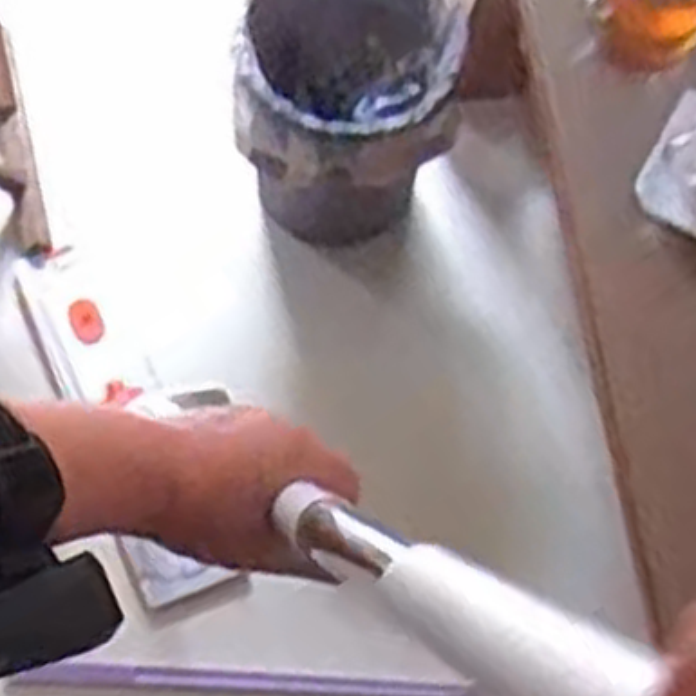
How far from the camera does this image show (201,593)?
4.750 ft

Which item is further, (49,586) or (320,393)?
(320,393)

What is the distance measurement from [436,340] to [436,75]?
327 millimetres

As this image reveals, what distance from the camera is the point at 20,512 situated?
1.563 ft

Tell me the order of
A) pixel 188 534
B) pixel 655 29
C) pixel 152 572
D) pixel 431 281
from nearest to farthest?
pixel 188 534 → pixel 655 29 → pixel 152 572 → pixel 431 281

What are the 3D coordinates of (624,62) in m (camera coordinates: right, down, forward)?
(0.227, -0.233, 1.175)

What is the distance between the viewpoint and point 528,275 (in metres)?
1.706

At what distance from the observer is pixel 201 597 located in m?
1.450

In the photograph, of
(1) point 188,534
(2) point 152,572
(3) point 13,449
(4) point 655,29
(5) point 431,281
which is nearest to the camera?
(3) point 13,449

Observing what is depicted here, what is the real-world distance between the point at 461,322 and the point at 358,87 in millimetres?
306

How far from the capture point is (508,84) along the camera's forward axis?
5.647 feet

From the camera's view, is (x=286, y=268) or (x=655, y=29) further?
(x=286, y=268)

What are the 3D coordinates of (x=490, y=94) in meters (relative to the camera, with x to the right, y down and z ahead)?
(0.173, -0.308, 1.731)

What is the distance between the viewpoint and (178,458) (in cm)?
57.0

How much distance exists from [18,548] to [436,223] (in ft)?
4.115

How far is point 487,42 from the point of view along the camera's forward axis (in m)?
1.704

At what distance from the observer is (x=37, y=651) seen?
1.534 ft

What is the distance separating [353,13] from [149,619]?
69.2 centimetres

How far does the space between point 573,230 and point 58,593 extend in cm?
79.0

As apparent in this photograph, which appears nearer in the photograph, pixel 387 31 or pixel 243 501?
pixel 243 501

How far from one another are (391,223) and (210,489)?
1.115 meters

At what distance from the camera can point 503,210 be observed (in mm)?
1741

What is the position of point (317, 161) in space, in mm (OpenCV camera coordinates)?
(-34, -190, 1425)
